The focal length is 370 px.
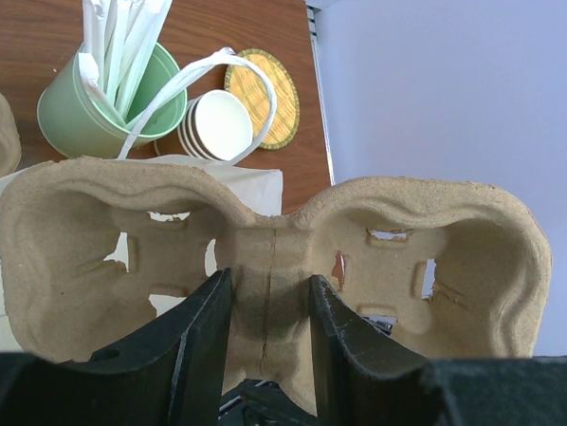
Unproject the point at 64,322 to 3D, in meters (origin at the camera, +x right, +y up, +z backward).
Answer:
(-0.094, -0.047, -0.159)

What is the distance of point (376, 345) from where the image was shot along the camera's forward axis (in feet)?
0.252

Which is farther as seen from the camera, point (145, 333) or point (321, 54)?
point (321, 54)

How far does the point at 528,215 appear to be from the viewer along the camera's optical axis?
131 mm

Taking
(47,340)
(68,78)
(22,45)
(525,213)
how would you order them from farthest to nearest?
(22,45)
(68,78)
(47,340)
(525,213)

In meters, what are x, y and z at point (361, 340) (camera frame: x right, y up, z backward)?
(0.017, -0.028, -0.081)

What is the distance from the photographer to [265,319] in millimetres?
148

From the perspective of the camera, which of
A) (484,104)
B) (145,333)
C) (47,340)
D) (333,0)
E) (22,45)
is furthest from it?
(333,0)

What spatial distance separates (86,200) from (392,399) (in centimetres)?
15.2

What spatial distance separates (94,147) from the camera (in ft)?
1.331

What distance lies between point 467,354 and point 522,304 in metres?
0.034

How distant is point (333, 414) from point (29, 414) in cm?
5.3

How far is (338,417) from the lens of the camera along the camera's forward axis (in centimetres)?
6.7

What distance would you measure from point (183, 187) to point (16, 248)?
0.232ft

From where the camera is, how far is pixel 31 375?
0.038 m

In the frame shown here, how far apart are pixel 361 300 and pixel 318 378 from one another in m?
0.079

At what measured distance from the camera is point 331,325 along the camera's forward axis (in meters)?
0.090

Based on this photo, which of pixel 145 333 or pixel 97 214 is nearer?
pixel 145 333

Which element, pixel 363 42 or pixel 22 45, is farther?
pixel 363 42

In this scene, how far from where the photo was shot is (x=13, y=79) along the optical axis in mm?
419

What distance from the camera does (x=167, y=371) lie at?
6.8 cm

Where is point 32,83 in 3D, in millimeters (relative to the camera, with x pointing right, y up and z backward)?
(-291, 151, -432)

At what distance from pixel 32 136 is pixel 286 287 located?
0.423 meters
